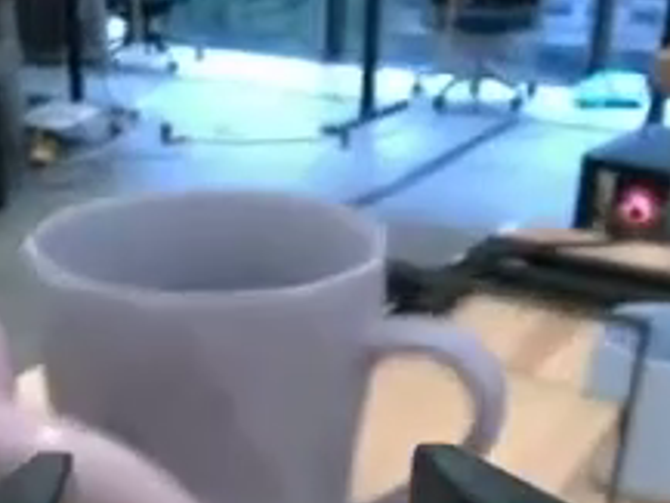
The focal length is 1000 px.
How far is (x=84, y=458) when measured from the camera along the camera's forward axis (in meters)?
0.15

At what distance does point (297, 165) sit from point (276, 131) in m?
0.47

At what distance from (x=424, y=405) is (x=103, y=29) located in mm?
4651

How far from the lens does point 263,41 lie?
17.257 feet

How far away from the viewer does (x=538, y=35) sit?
4710 millimetres

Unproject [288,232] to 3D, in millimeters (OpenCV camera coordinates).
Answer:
(-14, -5, 283)

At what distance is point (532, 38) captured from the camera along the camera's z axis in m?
4.72

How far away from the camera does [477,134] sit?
449.6 cm

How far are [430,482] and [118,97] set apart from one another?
4.96 metres

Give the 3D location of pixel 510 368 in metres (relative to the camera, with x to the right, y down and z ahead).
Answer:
(0.122, 0.085, 0.749)

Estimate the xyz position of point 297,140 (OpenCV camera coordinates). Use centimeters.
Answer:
(-17.7, -46.8, 435.2)

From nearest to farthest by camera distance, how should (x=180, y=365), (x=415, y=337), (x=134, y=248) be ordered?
1. (x=180, y=365)
2. (x=415, y=337)
3. (x=134, y=248)

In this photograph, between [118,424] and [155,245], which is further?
[155,245]

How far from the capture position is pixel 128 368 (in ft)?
0.71

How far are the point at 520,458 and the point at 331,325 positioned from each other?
0.15 meters

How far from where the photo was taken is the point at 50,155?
4020 millimetres

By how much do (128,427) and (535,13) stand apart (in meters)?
4.68

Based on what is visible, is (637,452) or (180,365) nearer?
(180,365)

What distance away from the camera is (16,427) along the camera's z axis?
0.15 meters

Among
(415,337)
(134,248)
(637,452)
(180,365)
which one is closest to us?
(180,365)

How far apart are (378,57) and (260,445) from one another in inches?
184.03

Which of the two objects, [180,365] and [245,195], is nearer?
[180,365]

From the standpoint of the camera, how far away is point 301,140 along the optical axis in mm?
4356
